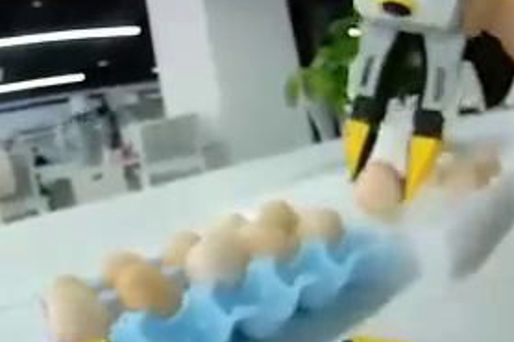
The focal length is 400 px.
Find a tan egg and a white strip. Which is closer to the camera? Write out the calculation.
Tan egg: pixel (145, 289), depth ~ 23.0 cm
White strip: pixel (76, 76), depth ~ 473.6 cm
Depths: 23.0 < 473.6
Closer: tan egg
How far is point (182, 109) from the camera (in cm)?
381.0
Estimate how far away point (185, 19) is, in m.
3.58
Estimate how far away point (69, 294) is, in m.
0.22
